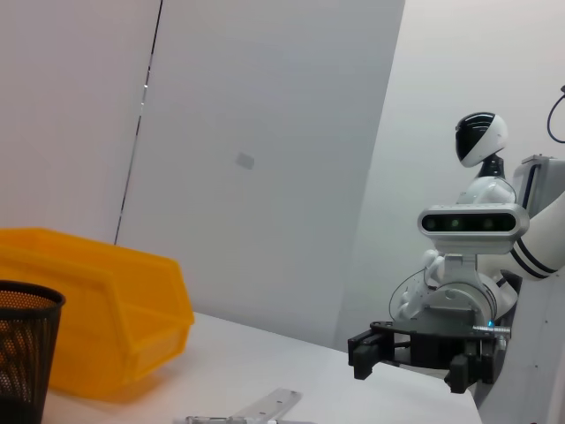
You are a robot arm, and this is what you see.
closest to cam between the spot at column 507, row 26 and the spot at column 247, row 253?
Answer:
the spot at column 247, row 253
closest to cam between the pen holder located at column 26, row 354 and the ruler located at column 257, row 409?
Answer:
the pen holder
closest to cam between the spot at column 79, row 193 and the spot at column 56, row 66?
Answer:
the spot at column 56, row 66
